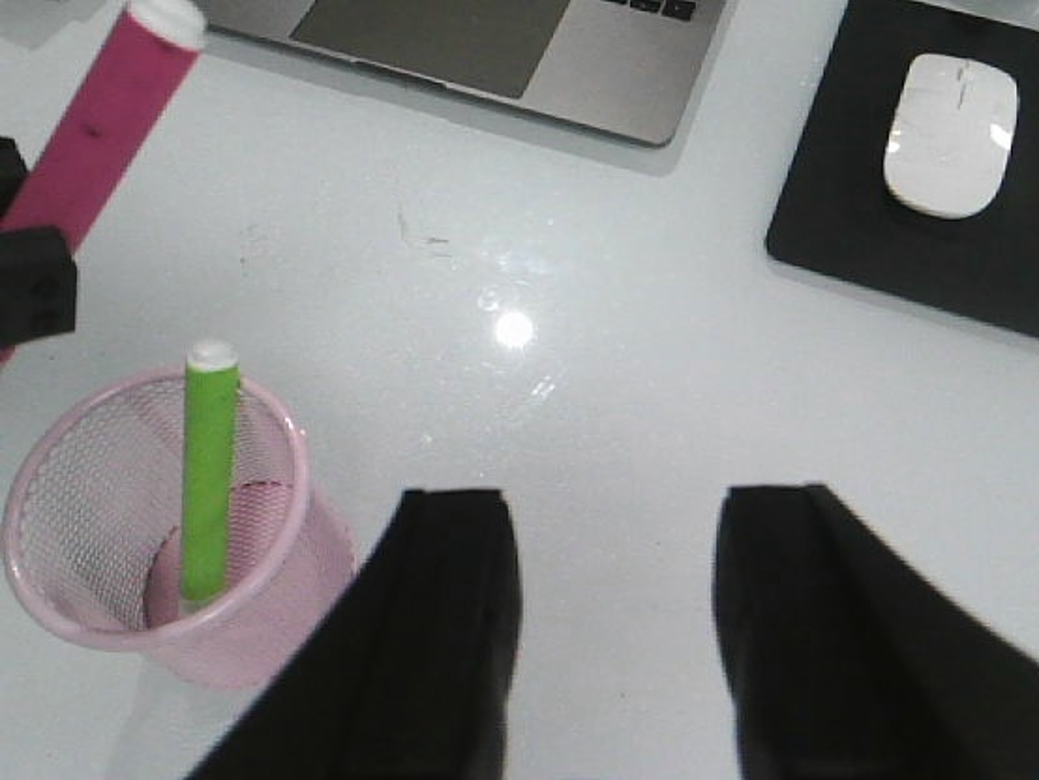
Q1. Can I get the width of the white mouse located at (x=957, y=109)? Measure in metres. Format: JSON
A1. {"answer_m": 0.055}

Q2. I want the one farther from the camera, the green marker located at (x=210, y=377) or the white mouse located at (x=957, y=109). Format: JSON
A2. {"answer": "white mouse"}

